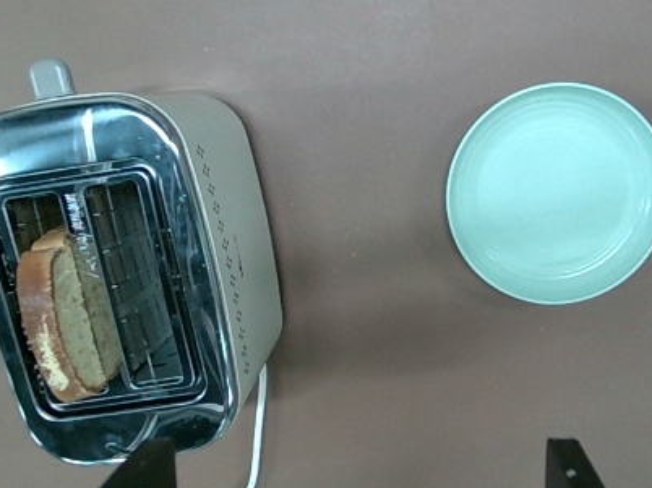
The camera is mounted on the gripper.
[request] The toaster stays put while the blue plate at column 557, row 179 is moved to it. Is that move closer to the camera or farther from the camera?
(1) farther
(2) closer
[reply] 2
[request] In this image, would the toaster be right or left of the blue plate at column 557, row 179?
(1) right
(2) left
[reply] 2
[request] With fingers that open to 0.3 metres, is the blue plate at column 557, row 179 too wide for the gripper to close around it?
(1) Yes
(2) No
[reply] 2
